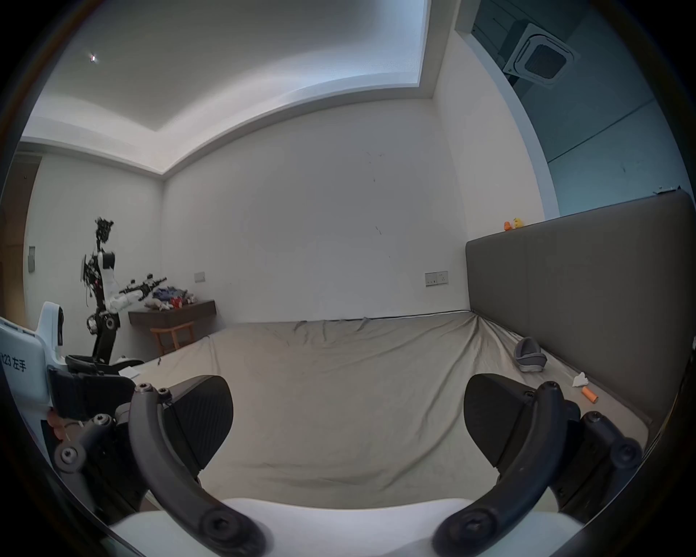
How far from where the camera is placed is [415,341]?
38.03 inches

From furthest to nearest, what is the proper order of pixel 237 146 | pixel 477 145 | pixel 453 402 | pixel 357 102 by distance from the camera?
pixel 237 146, pixel 357 102, pixel 477 145, pixel 453 402

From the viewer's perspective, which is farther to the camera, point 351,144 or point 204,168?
point 204,168

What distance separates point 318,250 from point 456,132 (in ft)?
4.607

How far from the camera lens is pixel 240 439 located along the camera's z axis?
38.3 cm

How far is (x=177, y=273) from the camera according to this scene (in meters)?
1.866

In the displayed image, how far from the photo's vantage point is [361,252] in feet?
4.971

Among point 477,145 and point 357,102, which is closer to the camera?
point 477,145

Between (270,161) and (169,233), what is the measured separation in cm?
159.8

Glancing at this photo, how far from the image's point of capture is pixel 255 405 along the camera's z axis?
21.68 inches

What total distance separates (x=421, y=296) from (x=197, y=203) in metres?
2.405

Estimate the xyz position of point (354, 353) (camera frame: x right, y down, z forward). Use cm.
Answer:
(3.1, 35.2, 93.4)

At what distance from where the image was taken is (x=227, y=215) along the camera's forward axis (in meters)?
1.690

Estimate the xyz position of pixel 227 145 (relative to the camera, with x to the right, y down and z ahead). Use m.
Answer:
(-1.295, -1.436, 1.661)

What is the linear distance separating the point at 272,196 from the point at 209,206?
2.588 feet

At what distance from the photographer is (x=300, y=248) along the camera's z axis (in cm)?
159.0

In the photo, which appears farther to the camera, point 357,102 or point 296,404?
point 357,102

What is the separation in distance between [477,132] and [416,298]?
121.2cm

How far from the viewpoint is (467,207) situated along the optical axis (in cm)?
129.7

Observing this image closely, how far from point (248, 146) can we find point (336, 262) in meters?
1.496

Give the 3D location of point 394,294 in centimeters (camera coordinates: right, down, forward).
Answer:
(34.6, 11.6, 149.3)

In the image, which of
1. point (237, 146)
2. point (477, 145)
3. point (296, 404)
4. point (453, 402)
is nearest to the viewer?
point (453, 402)

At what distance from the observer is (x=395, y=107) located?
1359 mm
